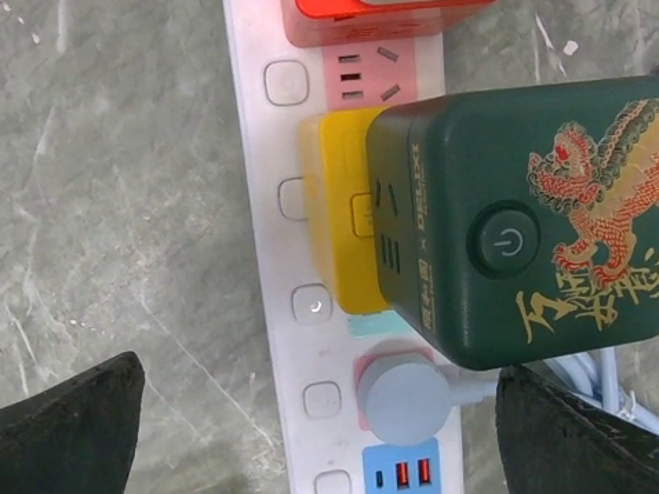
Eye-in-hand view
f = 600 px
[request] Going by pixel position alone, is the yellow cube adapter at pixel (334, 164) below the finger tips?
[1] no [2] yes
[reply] 1
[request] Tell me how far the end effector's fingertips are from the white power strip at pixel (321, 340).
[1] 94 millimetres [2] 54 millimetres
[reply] 1
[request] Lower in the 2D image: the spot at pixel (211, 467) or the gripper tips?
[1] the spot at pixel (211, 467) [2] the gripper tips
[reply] 1
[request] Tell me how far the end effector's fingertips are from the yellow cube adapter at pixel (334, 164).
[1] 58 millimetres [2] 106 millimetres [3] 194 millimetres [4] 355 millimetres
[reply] 1
